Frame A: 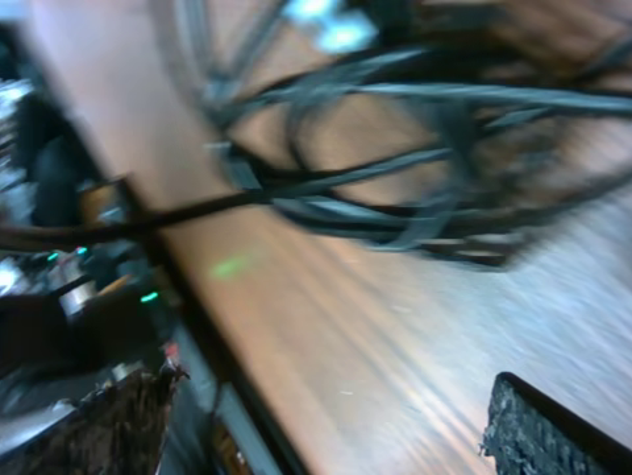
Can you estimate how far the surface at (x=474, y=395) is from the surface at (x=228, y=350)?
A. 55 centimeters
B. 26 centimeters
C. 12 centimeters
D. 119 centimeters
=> B
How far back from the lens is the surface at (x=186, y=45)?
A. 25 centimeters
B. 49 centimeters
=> A
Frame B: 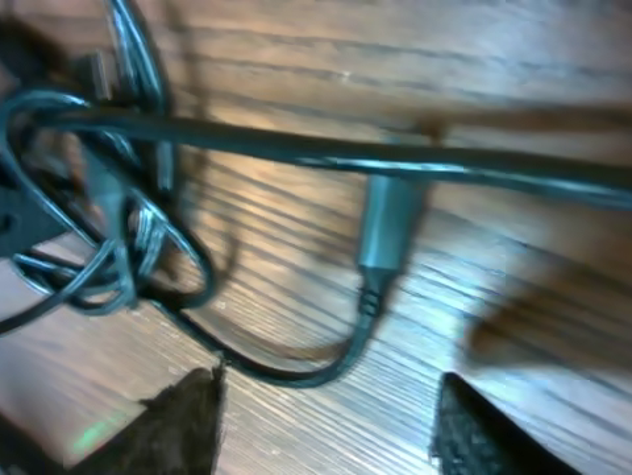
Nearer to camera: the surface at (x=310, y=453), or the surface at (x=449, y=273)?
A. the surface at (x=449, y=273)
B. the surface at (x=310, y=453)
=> A
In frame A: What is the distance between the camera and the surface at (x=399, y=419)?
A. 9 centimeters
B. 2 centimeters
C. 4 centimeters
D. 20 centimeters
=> D
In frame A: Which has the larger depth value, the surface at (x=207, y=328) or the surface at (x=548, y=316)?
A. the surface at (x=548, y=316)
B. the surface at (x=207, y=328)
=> B
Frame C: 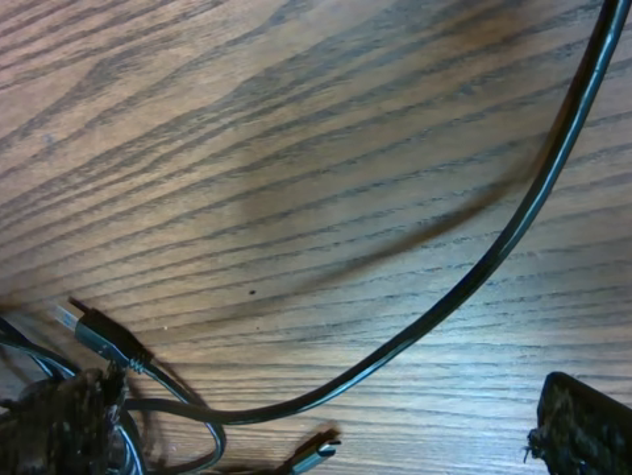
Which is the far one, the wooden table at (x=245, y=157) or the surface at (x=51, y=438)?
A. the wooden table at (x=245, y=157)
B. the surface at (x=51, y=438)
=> A
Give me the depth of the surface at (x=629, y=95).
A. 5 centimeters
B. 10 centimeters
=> B
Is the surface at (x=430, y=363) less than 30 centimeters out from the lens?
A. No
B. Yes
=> B
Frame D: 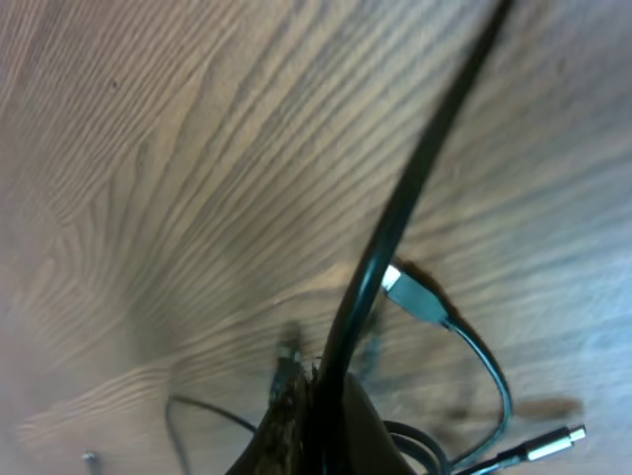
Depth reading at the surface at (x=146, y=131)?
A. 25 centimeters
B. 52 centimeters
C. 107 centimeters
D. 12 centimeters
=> A
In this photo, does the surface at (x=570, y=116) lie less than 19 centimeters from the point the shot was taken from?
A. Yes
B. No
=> A
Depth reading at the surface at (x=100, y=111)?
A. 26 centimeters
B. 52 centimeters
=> A
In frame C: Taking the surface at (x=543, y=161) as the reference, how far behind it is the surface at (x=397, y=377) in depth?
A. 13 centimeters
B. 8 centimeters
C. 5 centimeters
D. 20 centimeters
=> C
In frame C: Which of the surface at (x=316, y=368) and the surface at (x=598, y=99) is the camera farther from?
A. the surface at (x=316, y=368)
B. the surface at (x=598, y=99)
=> A
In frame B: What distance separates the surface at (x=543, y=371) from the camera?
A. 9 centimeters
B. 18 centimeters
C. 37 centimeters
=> A
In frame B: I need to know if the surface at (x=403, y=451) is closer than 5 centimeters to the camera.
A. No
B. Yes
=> A
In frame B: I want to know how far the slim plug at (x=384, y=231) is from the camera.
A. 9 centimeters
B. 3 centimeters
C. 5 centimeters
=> A
